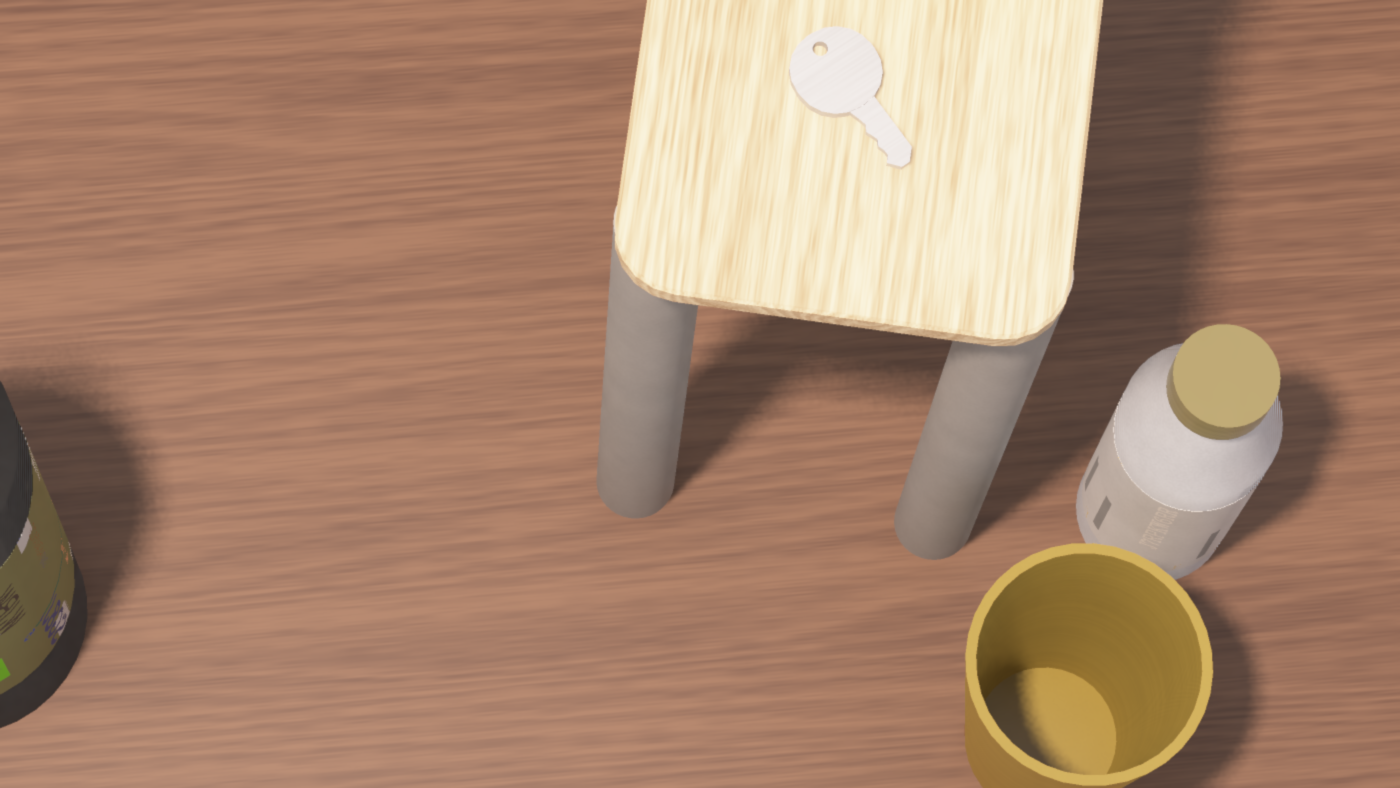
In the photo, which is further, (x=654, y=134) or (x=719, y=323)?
(x=719, y=323)

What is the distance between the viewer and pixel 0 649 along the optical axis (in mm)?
1190

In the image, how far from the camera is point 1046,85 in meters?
1.074

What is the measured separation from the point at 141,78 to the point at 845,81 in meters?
0.339

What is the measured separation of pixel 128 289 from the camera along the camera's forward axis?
1310 mm

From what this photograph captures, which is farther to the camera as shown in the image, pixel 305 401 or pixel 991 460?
pixel 305 401

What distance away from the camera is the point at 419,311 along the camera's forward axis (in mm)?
1312

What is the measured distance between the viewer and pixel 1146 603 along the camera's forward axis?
1207 mm

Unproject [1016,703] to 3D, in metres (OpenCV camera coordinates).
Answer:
(0.097, 0.095, 1.280)

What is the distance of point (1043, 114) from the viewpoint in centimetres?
107.1

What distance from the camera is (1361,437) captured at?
1.313 meters

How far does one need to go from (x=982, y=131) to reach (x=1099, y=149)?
0.273 meters

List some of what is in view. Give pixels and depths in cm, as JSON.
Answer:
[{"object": "cup", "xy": [1082, 671], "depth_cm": 127.8}]

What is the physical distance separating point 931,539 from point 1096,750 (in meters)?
0.082

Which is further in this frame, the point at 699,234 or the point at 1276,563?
the point at 1276,563

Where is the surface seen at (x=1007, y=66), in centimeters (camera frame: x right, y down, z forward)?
(7.9, -8.4, 107.5)

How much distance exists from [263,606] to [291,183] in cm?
13.7

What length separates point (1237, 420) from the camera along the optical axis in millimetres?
1161
